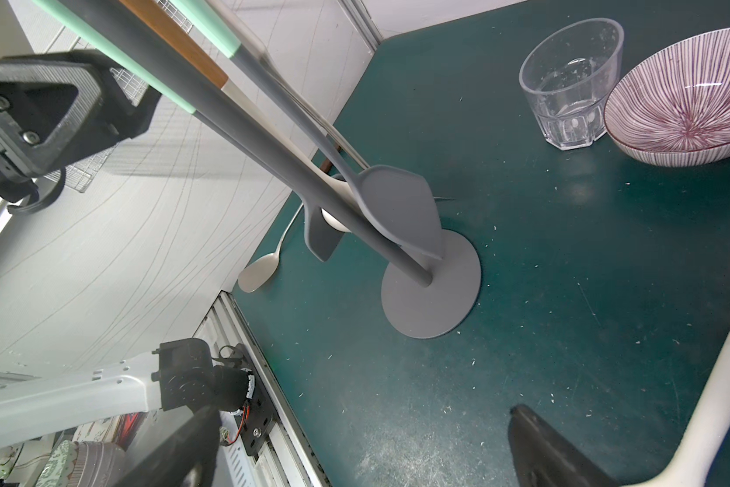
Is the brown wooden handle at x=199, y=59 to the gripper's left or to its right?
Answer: left
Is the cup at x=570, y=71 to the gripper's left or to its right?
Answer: right
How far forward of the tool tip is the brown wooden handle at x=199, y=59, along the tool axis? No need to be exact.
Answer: approximately 15 cm
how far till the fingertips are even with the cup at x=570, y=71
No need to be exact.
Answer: approximately 31 cm
